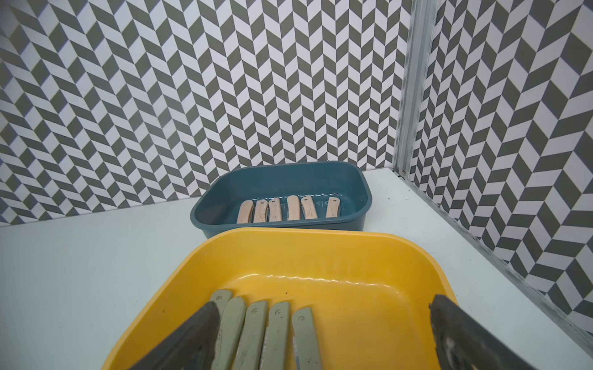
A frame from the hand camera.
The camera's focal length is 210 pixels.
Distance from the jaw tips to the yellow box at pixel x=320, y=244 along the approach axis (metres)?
Around 0.107 m.
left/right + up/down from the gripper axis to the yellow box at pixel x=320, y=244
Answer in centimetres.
Right 1.2 cm, down 5.6 cm.
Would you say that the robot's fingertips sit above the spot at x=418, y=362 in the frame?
Yes.
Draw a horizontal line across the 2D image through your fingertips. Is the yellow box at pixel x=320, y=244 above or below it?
Above.
